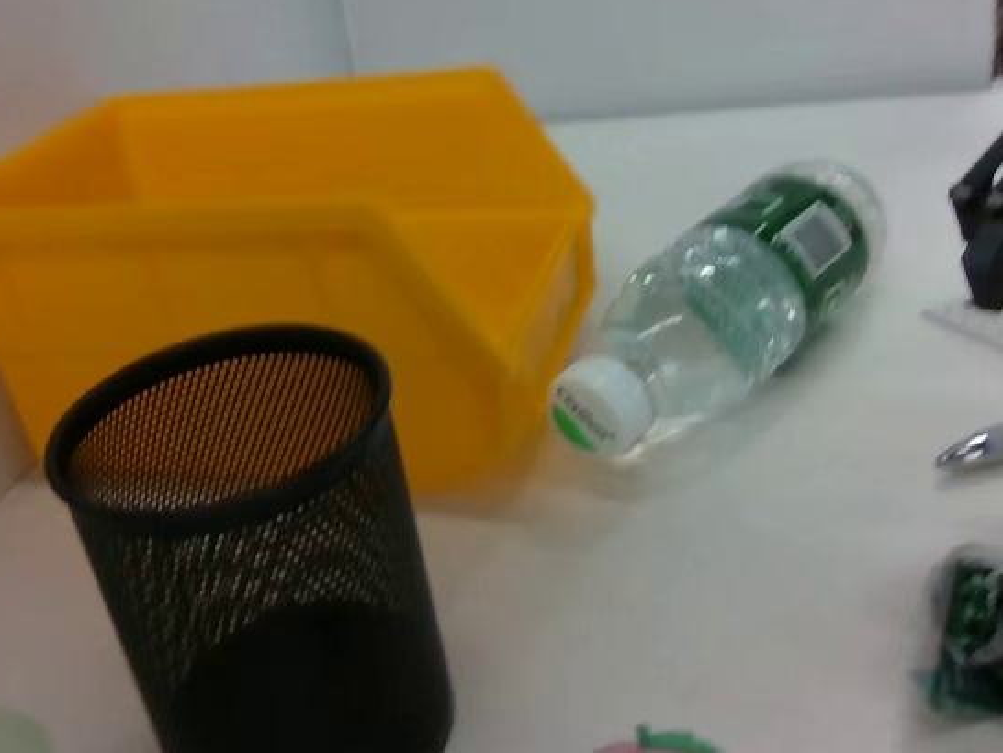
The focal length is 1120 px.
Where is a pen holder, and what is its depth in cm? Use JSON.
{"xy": [256, 548], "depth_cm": 23.6}
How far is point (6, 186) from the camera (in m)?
0.430
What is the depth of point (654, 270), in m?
0.400
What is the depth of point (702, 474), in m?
0.379
